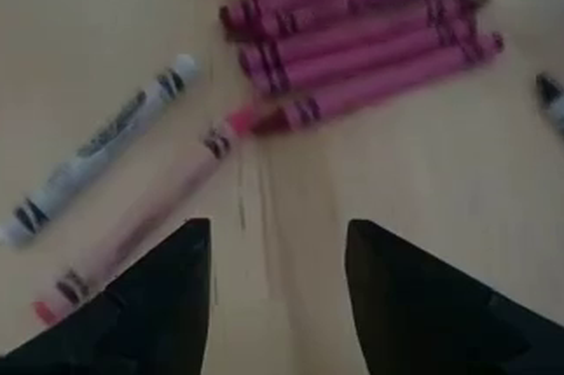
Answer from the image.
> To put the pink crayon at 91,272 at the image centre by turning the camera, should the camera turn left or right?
left
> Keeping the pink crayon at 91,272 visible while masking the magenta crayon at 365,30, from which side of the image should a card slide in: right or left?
right
